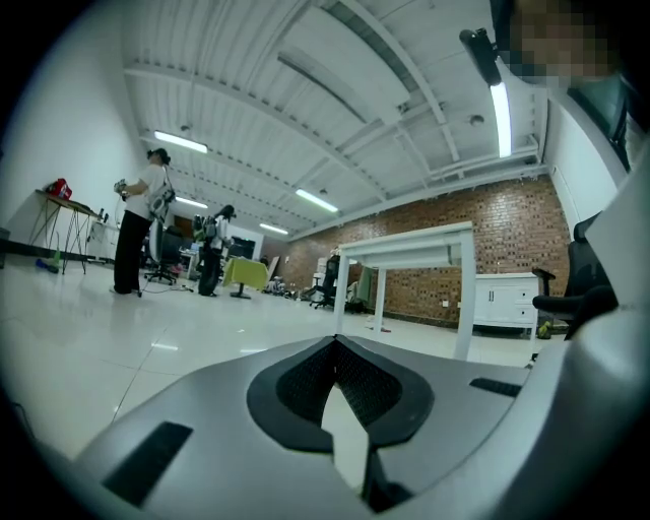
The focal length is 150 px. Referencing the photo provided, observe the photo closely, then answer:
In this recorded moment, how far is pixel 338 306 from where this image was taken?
100.0 centimetres

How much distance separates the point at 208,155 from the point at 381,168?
3727 millimetres

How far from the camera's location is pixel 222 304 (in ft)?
6.006

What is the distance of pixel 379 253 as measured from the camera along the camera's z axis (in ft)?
2.943

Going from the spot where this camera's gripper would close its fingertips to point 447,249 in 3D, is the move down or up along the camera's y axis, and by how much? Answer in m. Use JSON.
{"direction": "up", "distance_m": 0.107}

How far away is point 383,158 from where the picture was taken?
2516 mm

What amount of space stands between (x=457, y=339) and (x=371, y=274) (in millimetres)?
2571

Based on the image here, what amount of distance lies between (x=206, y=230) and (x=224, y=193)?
9.919 ft

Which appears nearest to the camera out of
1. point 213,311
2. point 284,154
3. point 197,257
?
point 213,311

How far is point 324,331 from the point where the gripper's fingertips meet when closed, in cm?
152.5

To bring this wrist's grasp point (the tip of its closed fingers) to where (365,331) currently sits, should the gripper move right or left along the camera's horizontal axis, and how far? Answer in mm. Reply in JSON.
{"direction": "right", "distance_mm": 388}

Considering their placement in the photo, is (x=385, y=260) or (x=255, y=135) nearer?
(x=385, y=260)

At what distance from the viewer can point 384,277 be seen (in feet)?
4.501

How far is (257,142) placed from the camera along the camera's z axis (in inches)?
93.17

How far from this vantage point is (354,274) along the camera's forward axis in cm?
339.6

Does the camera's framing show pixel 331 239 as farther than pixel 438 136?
Yes

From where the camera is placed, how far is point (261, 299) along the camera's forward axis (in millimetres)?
3069

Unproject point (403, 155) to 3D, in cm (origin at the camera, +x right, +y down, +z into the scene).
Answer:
(132.7, -192.0, 233.0)

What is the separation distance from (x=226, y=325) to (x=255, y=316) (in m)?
0.505

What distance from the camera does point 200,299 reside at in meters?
1.768

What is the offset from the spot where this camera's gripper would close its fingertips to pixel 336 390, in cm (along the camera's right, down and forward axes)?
(1.8, 51.4, 44.5)

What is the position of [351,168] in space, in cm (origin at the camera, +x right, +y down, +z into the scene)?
(41.4, -182.6, 273.5)

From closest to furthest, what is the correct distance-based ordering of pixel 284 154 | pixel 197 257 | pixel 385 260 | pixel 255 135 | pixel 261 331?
1. pixel 385 260
2. pixel 261 331
3. pixel 255 135
4. pixel 284 154
5. pixel 197 257

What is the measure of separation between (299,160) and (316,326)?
10.237 ft

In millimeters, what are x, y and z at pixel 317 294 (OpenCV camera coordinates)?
(-353, 875, 3995)

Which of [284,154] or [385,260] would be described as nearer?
[385,260]

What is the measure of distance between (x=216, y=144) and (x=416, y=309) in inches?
201.19
